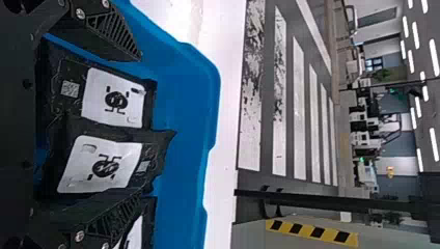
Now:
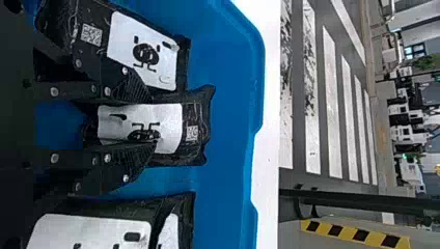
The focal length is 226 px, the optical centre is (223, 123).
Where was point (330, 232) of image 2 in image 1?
[291, 230]
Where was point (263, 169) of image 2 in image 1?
[219, 176]
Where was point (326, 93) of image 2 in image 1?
[294, 100]
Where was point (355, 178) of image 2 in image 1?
[317, 180]
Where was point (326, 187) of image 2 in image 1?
[290, 188]
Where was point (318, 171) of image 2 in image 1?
[283, 173]
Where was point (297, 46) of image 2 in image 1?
[268, 54]
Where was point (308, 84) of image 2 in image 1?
[278, 91]
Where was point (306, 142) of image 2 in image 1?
[273, 146]
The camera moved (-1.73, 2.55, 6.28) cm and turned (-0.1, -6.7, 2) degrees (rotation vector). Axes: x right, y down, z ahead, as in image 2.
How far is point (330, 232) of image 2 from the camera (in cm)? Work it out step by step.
Same point in image 1: (291, 230)
Lens distortion: small
Without the rotation = (291, 230) rotated by (0.1, 6.7, -2) degrees = (325, 231)
Disparity in x = 325 − 330 = -5 px, too small to triangulate
Estimated depth ≈ 192.1 cm
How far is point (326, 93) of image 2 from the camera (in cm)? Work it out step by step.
Same point in image 1: (294, 100)
Lens distortion: small
Without the rotation = (294, 100) rotated by (0.1, 6.7, -2) degrees = (323, 95)
Disparity in x = 323 − 326 = -3 px, too small to triangulate
Estimated depth ≈ 310.4 cm
